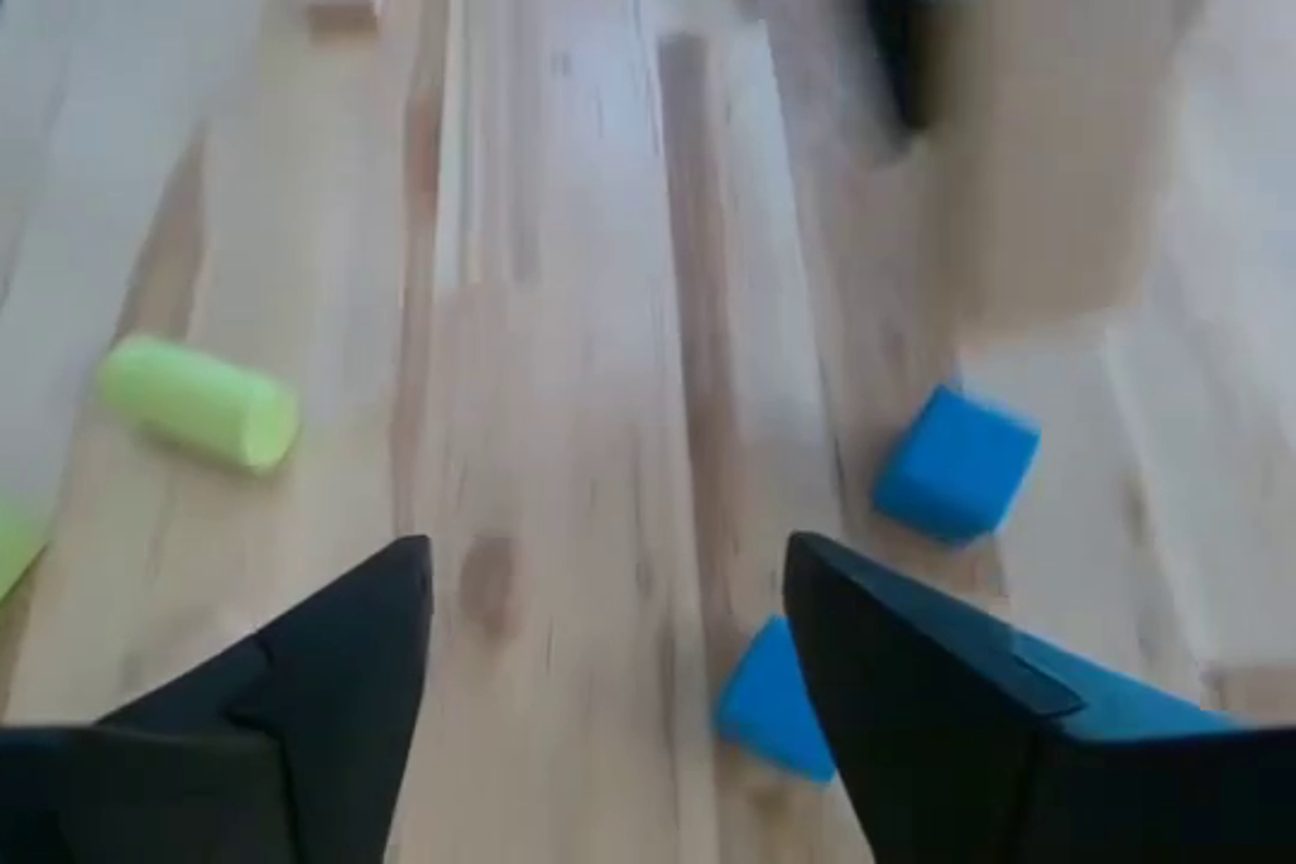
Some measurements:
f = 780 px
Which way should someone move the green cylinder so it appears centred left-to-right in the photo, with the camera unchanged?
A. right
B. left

A

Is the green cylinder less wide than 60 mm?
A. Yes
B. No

A

